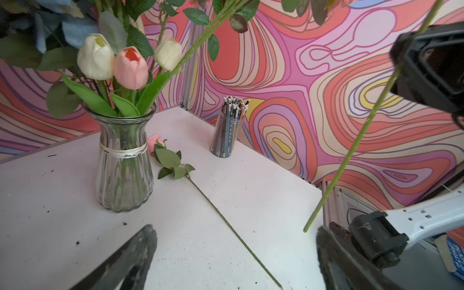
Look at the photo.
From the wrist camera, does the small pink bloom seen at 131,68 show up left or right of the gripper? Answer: left
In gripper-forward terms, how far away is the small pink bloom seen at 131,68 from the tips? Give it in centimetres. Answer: 11.9
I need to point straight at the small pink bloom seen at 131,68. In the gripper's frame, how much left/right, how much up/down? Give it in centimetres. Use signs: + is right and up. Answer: -10.5, 7.7
